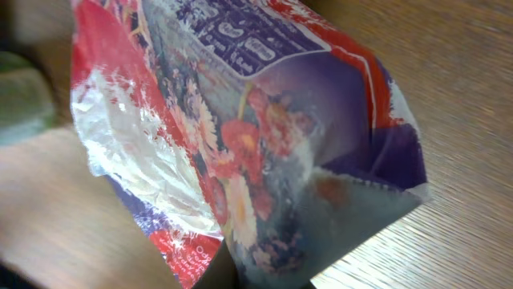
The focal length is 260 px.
Break down the path from the hand to the translucent green bottle into its three gripper-frame parts.
Options: 0.169 metres left, then 0.015 metres up, then 0.112 metres forward | 0.169 metres right, then 0.015 metres up, then 0.112 metres forward
0.169 metres left, then 0.015 metres up, then 0.112 metres forward
